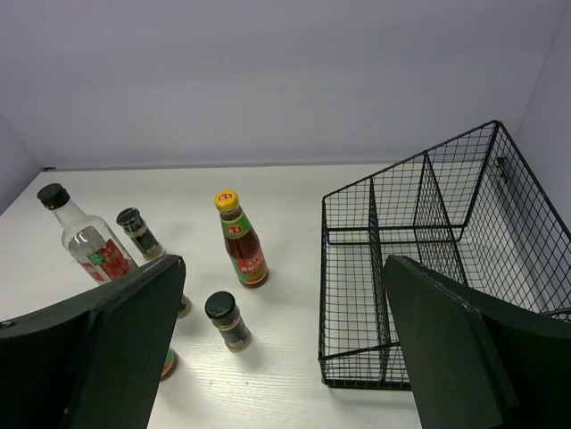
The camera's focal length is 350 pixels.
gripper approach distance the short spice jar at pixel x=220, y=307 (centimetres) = 12.2
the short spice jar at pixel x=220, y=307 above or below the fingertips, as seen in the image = below
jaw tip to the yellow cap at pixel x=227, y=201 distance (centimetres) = 32.7
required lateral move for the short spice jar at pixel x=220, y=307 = left
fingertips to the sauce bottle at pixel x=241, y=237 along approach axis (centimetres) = 22.1
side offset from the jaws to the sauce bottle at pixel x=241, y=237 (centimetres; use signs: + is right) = -6.0
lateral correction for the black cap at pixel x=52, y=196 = left
